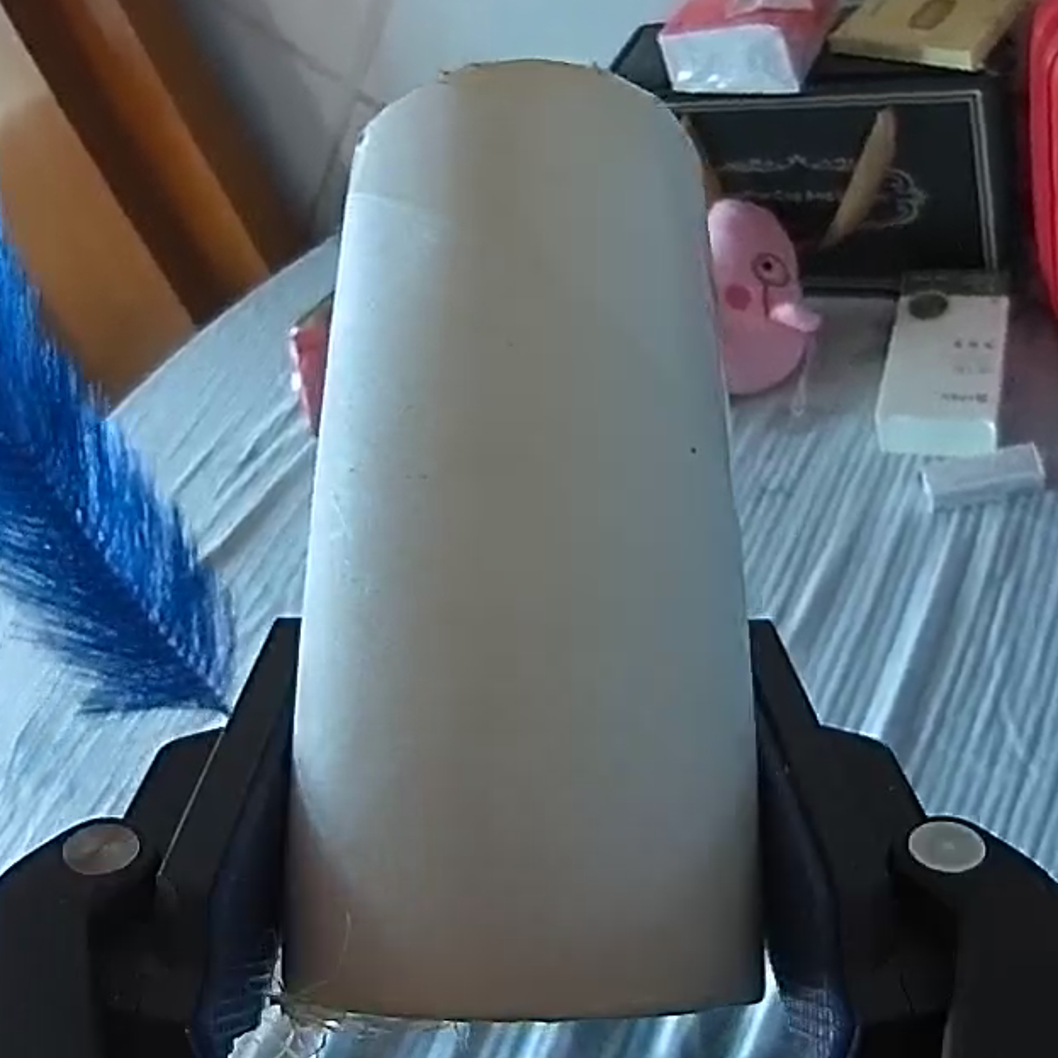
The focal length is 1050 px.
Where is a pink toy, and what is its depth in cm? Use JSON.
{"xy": [766, 326], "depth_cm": 66.9}
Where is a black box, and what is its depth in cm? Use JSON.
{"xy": [785, 150], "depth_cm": 67.1}
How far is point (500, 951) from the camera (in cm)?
7.3
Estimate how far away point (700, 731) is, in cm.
8.6
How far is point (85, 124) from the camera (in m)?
1.009
